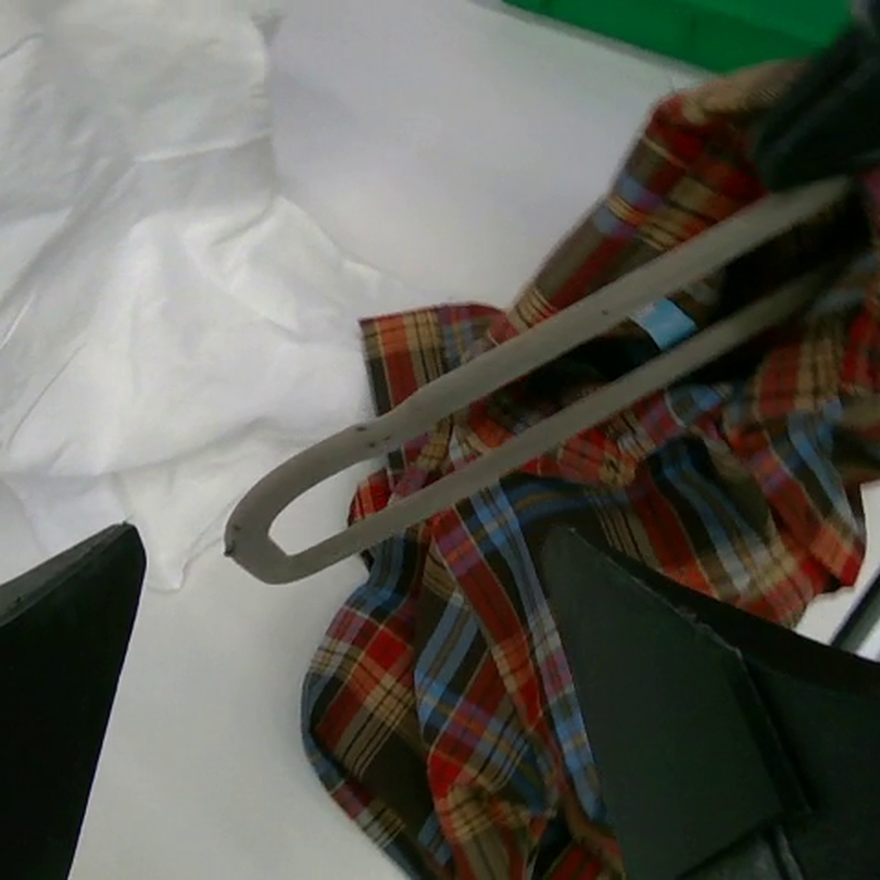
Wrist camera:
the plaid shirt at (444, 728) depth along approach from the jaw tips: 5 centimeters
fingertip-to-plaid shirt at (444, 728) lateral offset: right: 5 centimeters
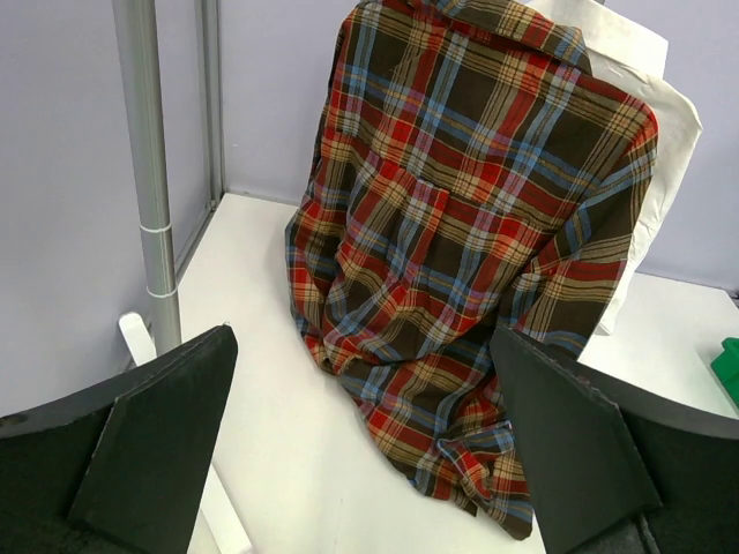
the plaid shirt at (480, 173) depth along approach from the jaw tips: 30 centimeters
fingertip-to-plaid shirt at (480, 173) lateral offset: right: 11 centimeters
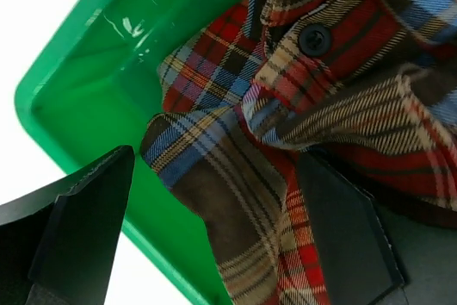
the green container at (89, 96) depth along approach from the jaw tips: 5 centimeters
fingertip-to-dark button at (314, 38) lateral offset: right: 4 centimeters
